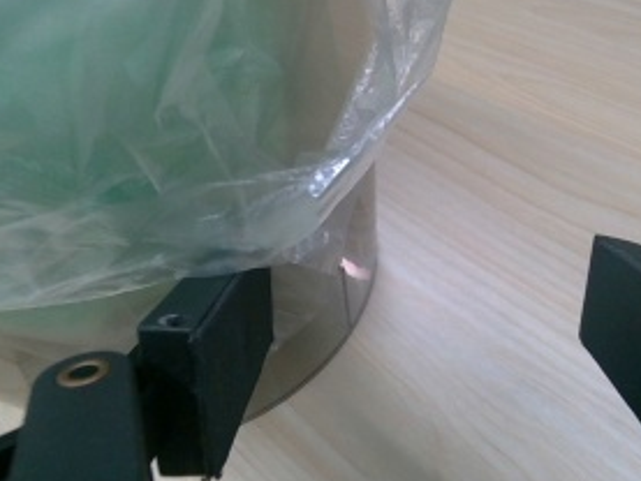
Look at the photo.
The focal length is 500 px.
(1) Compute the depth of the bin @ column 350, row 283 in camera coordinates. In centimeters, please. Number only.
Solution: 17.6
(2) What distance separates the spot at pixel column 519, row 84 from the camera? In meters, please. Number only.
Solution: 0.243
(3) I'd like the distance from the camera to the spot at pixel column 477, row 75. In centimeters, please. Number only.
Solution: 25.1
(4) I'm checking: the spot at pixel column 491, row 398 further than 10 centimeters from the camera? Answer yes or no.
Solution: yes
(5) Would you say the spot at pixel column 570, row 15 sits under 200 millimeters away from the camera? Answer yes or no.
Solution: no
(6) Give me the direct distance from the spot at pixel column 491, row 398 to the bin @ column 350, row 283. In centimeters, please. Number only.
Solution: 6.0
